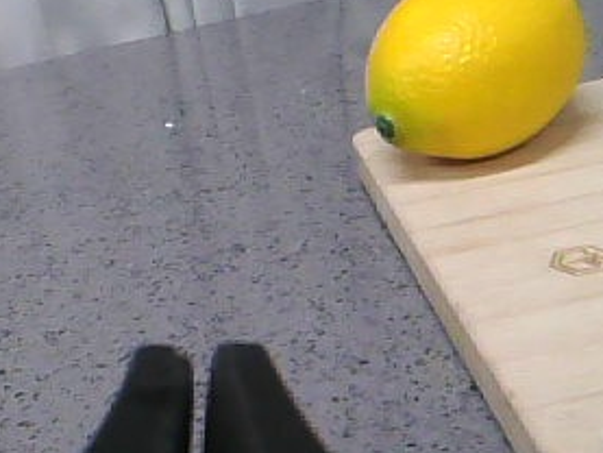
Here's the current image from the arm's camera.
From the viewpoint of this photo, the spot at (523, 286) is 0.303 m away.
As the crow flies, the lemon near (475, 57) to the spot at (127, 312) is 0.144 m.
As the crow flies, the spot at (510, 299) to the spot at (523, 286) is 0.007 m.
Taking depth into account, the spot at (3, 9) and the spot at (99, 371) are 0.442 m apart.
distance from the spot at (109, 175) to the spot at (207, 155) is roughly 0.047 m
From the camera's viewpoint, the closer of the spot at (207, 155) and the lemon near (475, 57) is the lemon near (475, 57).
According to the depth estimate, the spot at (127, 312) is 0.365 m from the camera.
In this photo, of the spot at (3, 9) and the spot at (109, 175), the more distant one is the spot at (3, 9).
